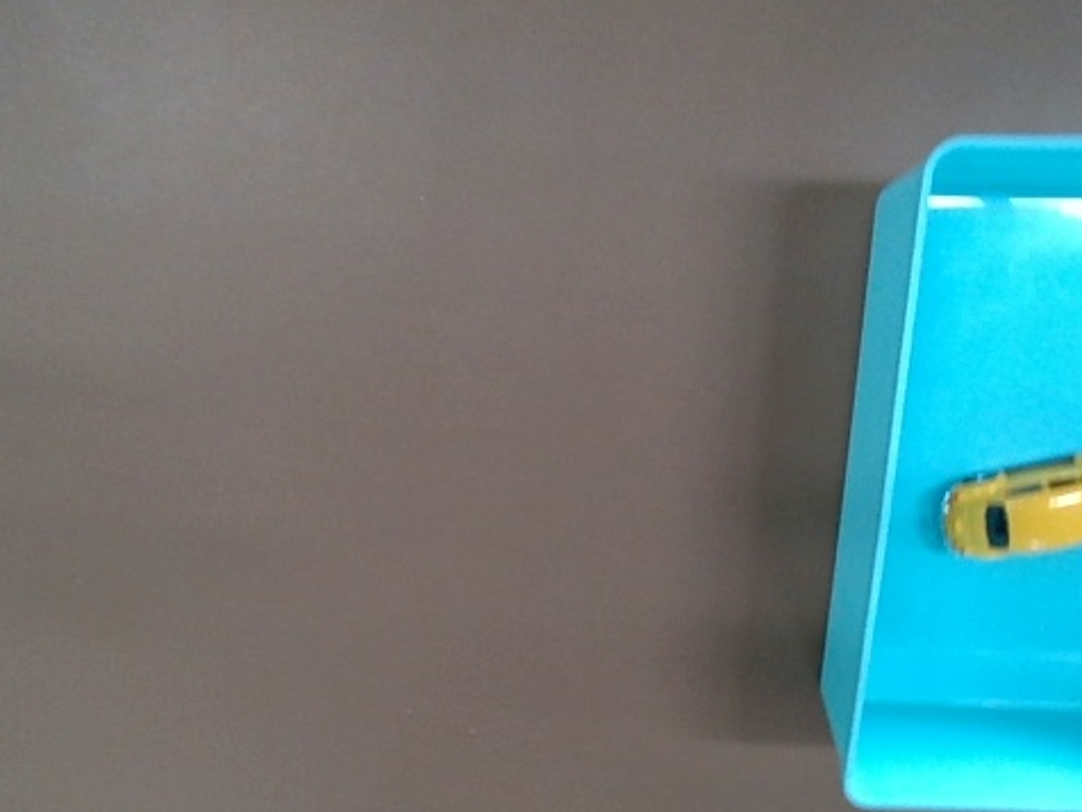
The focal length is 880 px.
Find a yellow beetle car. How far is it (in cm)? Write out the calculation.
Location: (1078, 499)
Endpoints: (1035, 465), (1053, 549)
Apparent size = √((1053 - 1035)² + (549 - 465)²) = 86 px
True size ≈ 4.7 cm
Distance = focal length × true size / apparent size = 880 × 4.7 / 86 = 48.1 cm
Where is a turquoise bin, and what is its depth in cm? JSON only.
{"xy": [1074, 287], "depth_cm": 46.7}
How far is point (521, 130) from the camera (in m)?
0.462
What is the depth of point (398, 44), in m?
0.454
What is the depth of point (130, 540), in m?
0.542
